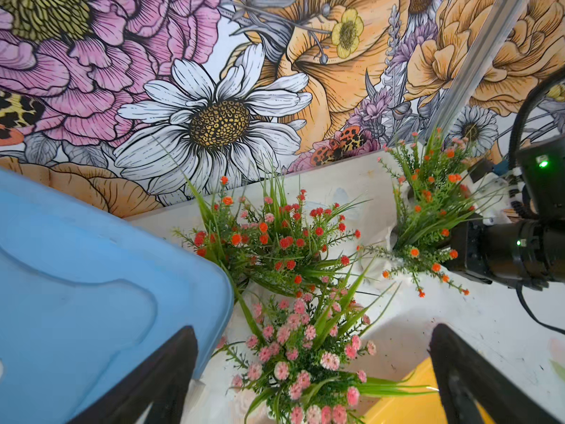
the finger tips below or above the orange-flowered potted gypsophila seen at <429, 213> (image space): Below.
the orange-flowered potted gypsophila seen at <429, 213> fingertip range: 264 mm.
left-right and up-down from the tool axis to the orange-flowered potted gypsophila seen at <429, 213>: Right by 147 mm, down by 62 mm.
